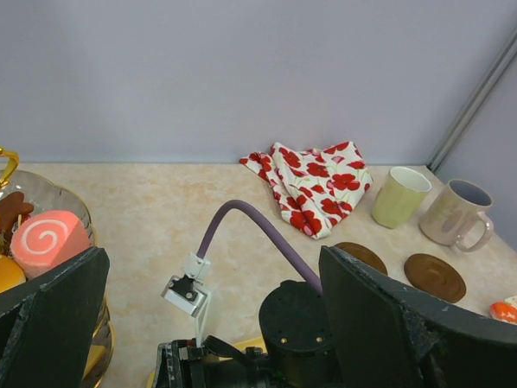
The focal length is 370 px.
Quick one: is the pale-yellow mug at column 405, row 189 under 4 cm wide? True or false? False
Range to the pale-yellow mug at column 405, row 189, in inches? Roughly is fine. 28 in
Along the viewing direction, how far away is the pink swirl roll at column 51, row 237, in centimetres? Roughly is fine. 29 cm
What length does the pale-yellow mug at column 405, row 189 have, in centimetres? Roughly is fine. 13 cm
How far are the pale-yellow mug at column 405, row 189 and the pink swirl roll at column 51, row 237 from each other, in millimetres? 657 mm
